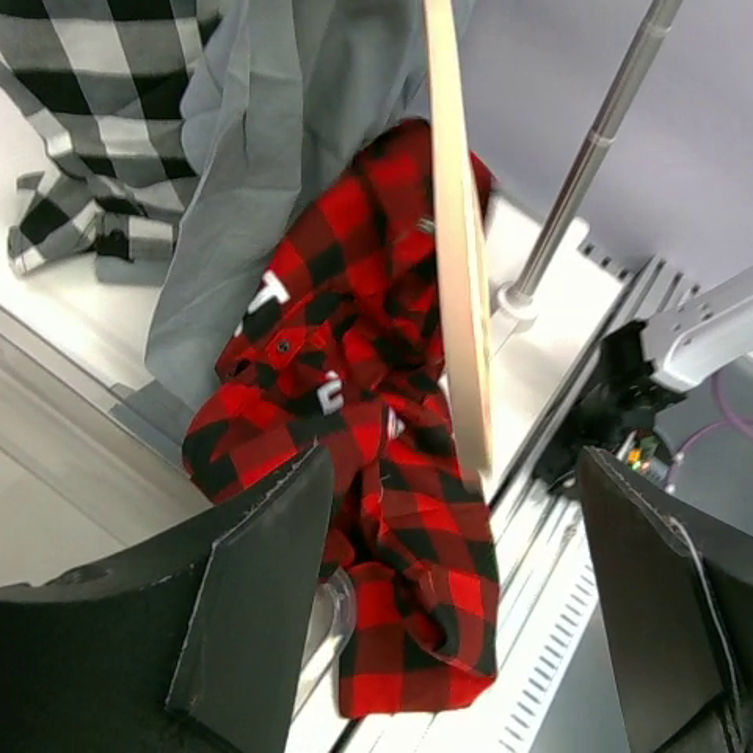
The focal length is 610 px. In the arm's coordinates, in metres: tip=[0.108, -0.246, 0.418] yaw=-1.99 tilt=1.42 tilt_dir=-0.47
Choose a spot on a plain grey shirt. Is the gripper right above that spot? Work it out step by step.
Plain grey shirt: pixel (231, 189)
Spot straight below the gripper: (306, 661)
Offset right in the picture ≈ -0.113 m
Offset up in the picture ≈ 0.295 m
Picture right, in the arm's axes = (cos(yaw), sin(yaw)) = (cos(-1.99), sin(-1.99)) = (-0.407, -0.913)
Picture up, in the arm's axes = (-sin(yaw), cos(yaw)) = (0.913, -0.407)
Move = offset right · picture right + offset up · picture up = -0.113 · (-0.407, -0.913) + 0.295 · (0.913, -0.407) = (0.315, -0.017) m
Target = tip + move = (0.108, -0.246) + (0.315, -0.017) = (0.423, -0.263) m
Length of the move = √(0.315² + (-0.017)²) = 0.315 m
Lined up (within 0.02 m)? 0.315 ≥ 0.02, so no
